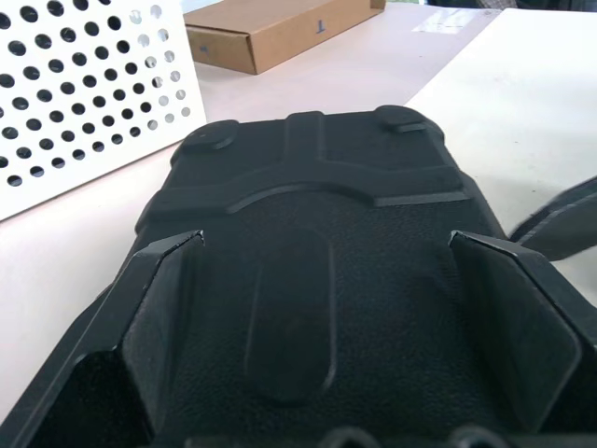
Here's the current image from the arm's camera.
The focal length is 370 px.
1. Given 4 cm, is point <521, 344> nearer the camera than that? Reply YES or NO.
NO
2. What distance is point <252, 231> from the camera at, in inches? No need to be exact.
5 in
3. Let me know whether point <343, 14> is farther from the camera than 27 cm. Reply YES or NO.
YES
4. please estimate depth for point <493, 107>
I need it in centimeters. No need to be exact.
28 cm
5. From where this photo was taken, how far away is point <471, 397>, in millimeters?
75 mm
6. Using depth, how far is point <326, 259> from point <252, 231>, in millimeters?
28 mm
